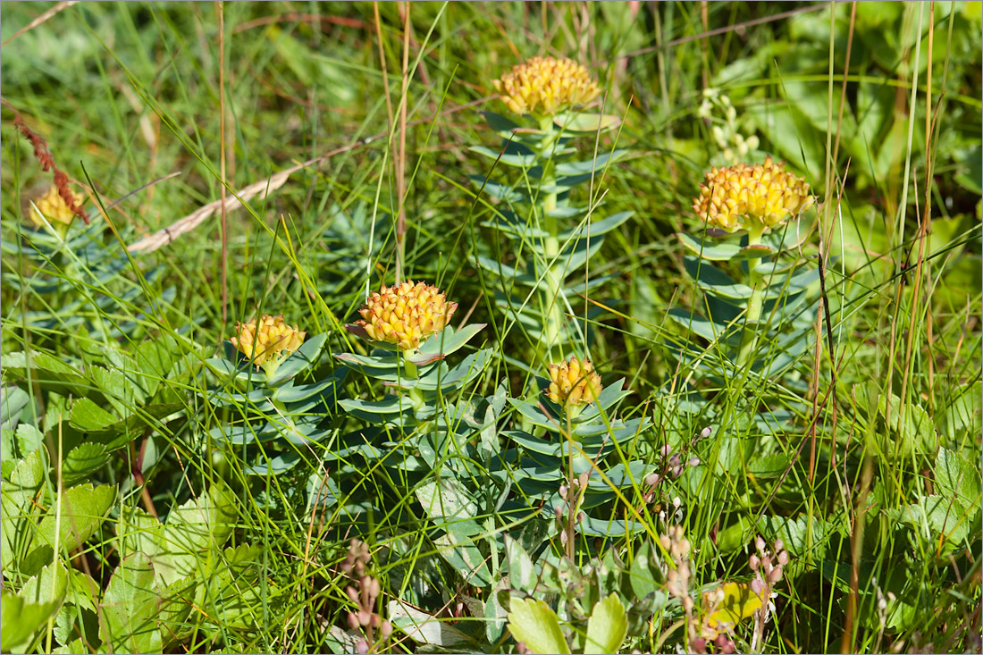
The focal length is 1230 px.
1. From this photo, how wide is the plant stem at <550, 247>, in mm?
about 6 millimetres
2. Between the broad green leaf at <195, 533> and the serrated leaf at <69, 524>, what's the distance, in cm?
about 4.3 centimetres
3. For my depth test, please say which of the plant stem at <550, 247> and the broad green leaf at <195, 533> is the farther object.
the plant stem
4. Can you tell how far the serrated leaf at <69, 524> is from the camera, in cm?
about 43.1 centimetres
